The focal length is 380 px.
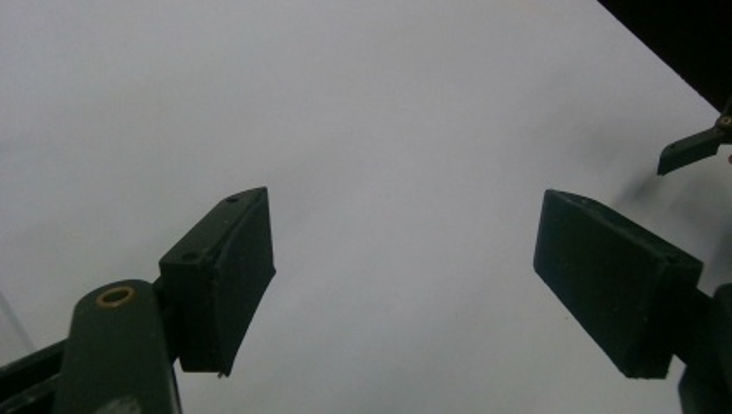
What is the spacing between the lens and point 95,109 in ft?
0.67

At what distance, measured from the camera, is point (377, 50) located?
28.6 centimetres

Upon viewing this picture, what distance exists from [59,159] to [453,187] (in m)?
0.23

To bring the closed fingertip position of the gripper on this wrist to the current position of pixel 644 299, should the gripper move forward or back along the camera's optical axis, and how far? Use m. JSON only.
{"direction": "back", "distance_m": 0.042}

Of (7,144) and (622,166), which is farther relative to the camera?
(622,166)

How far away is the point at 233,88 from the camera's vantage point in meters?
0.23

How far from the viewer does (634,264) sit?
0.07 metres

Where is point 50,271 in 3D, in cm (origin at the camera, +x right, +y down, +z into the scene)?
(-14.3, 2.9, 16.8)

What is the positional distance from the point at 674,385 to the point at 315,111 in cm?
30.2

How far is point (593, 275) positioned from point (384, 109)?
0.672ft

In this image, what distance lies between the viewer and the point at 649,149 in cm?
34.4

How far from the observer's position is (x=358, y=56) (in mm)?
278

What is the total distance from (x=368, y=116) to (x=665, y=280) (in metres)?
0.21

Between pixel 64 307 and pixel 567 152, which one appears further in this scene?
pixel 567 152

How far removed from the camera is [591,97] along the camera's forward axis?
34.8cm

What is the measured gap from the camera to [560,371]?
0.743 feet

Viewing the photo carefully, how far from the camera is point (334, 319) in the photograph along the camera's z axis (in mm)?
197

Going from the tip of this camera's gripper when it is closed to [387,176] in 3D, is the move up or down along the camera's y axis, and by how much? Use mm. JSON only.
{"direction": "up", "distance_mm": 22}

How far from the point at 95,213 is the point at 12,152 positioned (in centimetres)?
5.0

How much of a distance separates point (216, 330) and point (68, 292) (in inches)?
5.72

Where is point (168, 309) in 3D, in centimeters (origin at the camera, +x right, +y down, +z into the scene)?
(-3.6, 1.8, 6.7)

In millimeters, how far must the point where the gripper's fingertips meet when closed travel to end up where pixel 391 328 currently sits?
113

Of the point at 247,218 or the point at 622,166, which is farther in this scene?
the point at 622,166

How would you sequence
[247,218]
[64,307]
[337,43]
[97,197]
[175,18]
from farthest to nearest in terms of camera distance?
[337,43]
[175,18]
[97,197]
[64,307]
[247,218]

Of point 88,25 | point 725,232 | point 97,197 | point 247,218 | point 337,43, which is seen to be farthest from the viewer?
point 725,232

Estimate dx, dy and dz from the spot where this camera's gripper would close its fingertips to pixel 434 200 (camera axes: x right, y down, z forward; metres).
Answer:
(0.035, -0.006, 0.136)

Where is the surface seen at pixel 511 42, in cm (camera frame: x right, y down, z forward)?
(13.4, -15.2, 34.4)
